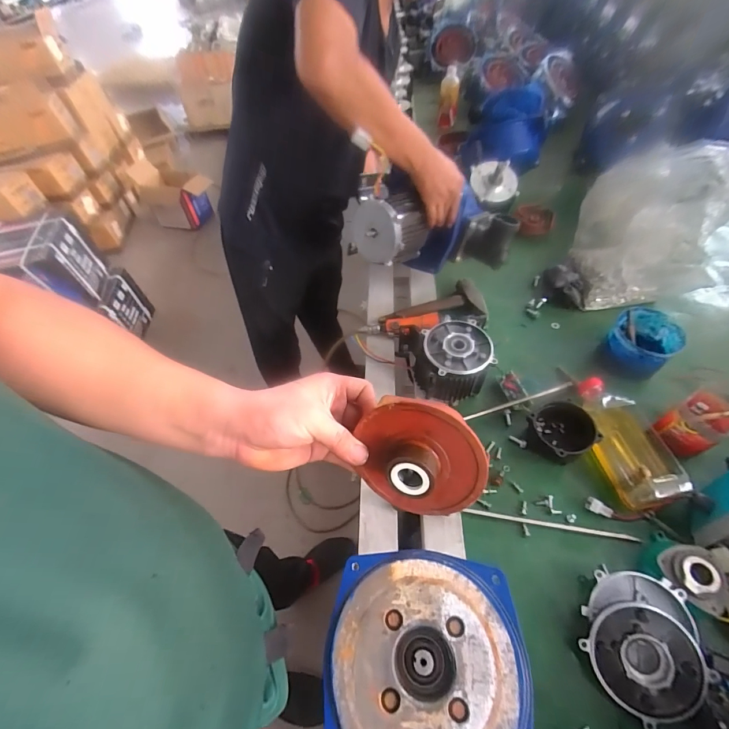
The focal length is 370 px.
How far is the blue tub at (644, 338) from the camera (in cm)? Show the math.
Opposite edges: (668, 316), (615, 369)
True span ≈ 14.6 cm
Span in pixels = √((668 − 615)² + (369 − 316)²) = 75 px
Distance = focal length × true span / span in pixels = 370 × 14.6 / 75 = 72.0 cm
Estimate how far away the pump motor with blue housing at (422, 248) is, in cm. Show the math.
Opposite edges: (354, 208), (512, 240)
True span ≈ 33.7 cm
Span in pixels = √((512 − 354)² + (240 − 208)²) = 161 px
Distance = focal length × true span / span in pixels = 370 × 33.7 / 161 = 77.4 cm
